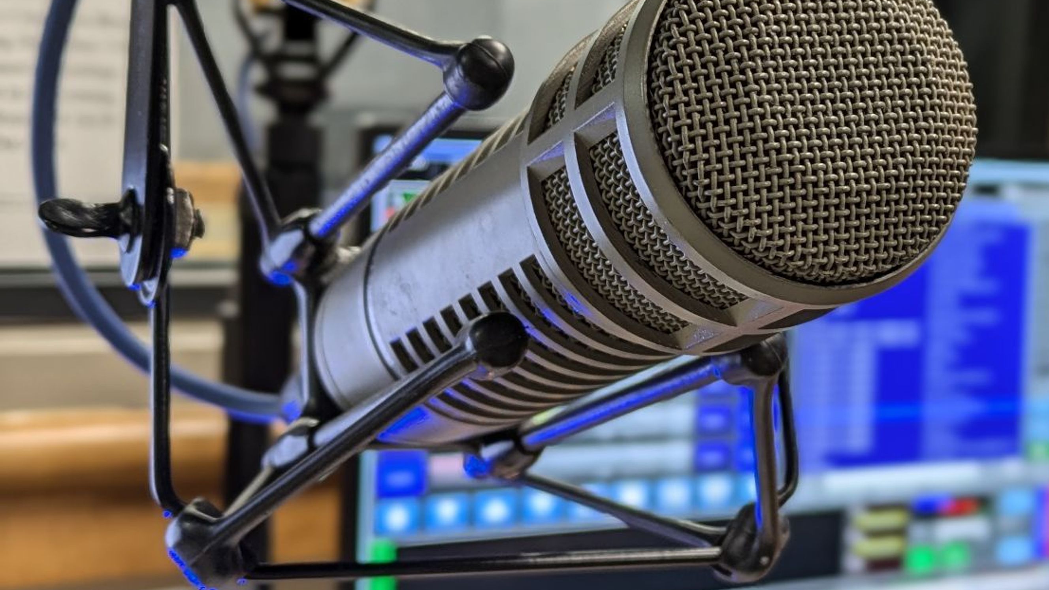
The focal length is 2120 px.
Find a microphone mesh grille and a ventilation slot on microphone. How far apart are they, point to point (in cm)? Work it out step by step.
Microphone mesh grille: at (812, 106), depth ≈ 29.7 cm
Ventilation slot on microphone: at (651, 230), depth ≈ 30.0 cm
Difference across the image ≈ 2.9 cm
Depth difference = 30.0 − 29.7 = 0.3 cm
Distance = √(difference across the image² + depth difference²) = √(2.9² + 0.3²) = 2.9 cm
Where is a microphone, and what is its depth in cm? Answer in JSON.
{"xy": [671, 185], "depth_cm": 29.1}
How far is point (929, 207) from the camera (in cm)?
30.8
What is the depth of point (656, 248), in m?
0.301
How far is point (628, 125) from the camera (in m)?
0.293
